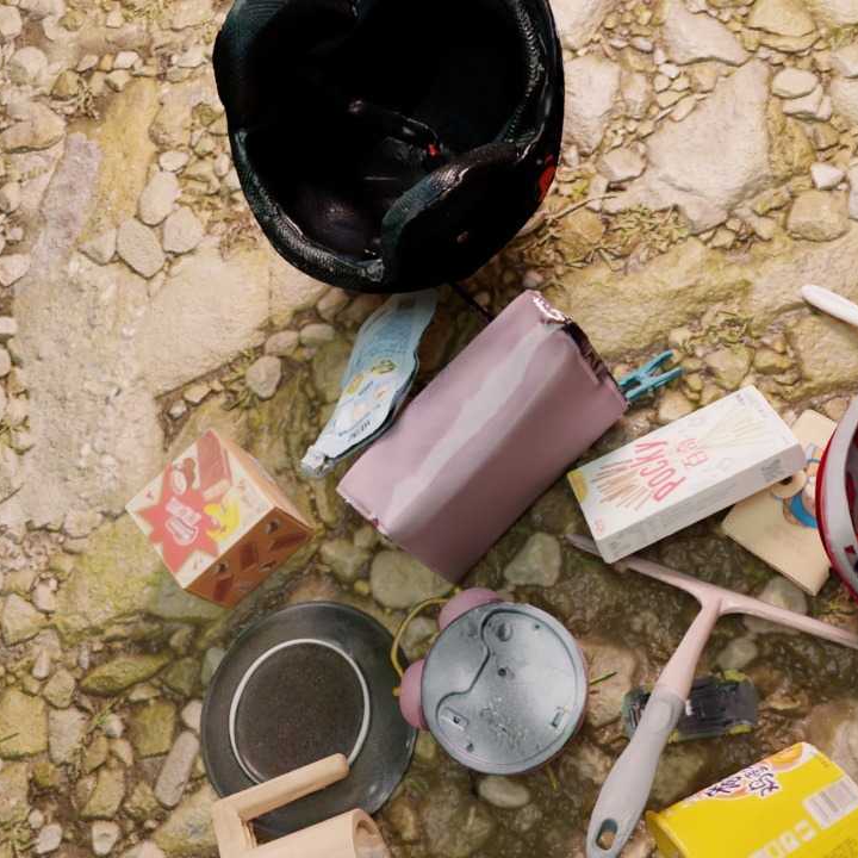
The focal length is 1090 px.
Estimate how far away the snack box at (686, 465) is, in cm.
79.1
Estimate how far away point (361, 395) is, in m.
0.810
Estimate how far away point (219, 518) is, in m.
0.827
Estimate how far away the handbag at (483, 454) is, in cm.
79.2
